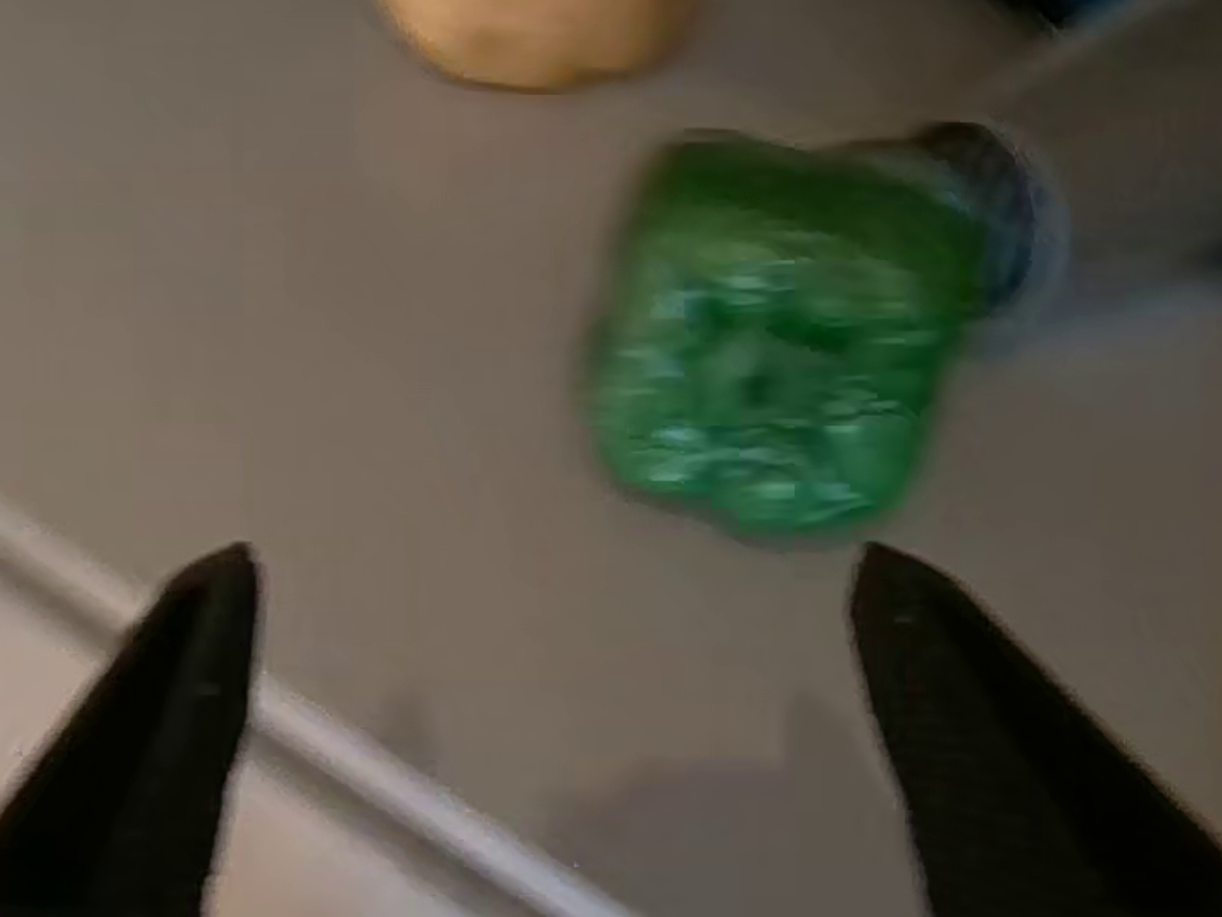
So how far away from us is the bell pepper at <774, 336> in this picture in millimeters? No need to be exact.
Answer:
217 mm
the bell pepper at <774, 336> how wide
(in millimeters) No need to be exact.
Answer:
70 mm
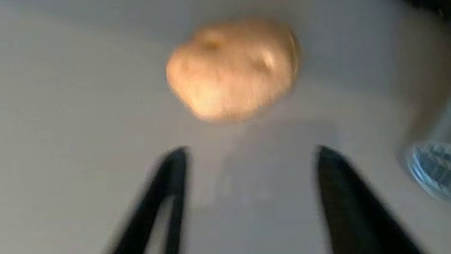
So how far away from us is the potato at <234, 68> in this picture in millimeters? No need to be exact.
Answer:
242 mm
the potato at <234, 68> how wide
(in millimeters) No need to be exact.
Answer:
89 mm
